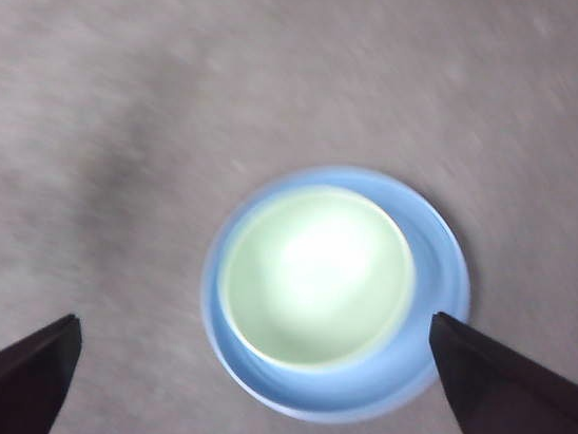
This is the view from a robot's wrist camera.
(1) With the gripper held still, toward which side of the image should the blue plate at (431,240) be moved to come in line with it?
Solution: left
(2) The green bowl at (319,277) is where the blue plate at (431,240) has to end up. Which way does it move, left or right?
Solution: left
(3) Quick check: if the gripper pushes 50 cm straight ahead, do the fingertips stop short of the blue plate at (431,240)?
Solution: No
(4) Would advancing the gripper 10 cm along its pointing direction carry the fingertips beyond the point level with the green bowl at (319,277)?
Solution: No
